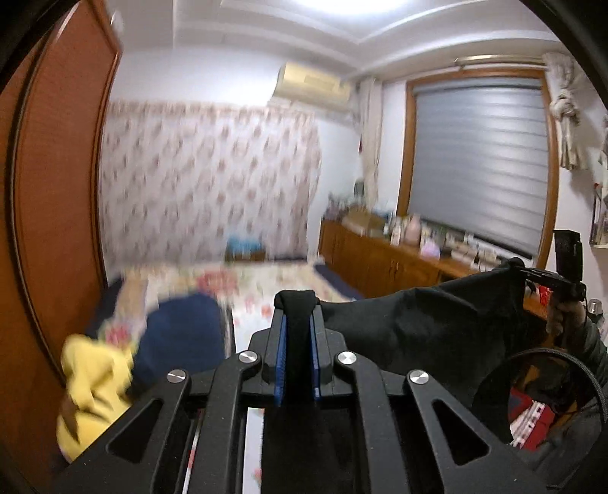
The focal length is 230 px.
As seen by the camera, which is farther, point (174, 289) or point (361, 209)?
point (361, 209)

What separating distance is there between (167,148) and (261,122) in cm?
89.2

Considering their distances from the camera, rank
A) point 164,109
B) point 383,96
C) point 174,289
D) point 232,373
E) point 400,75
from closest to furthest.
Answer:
point 232,373, point 174,289, point 164,109, point 400,75, point 383,96

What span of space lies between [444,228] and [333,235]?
1.102 meters

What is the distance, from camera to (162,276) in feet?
4.051

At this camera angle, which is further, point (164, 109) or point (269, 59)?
point (269, 59)

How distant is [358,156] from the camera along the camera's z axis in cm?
246.8

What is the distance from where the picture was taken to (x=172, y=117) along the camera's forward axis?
1563mm

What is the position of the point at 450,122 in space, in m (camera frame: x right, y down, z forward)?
(1.300, -1.144, 1.447)

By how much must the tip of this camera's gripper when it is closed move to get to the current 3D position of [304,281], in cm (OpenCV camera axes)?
(4.0, 12.4, 136.5)

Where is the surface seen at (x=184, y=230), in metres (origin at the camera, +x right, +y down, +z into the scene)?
(-1.021, -0.237, 1.942)

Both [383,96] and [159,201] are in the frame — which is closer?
[159,201]

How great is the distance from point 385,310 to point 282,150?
7.241ft

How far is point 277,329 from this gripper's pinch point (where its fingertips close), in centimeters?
3.5

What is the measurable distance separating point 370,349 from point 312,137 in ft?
7.845

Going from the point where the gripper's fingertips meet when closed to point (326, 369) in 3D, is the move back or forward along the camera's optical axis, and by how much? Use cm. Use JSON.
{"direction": "back", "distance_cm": 5.8}

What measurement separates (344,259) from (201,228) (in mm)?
1363

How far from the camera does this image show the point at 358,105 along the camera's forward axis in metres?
2.180

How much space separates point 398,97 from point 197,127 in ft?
6.472

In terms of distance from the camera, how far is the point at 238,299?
45.97 inches

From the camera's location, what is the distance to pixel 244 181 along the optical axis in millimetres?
2057

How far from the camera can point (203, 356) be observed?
1.061 ft

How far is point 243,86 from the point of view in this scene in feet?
5.674

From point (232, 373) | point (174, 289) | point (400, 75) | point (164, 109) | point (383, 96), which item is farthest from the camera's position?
point (383, 96)

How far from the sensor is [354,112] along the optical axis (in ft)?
7.197

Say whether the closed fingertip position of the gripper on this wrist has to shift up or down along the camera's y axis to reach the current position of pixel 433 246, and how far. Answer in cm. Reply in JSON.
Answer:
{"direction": "up", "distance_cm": 10.5}

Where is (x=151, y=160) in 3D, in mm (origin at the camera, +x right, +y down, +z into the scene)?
(-1255, -819, 1614)
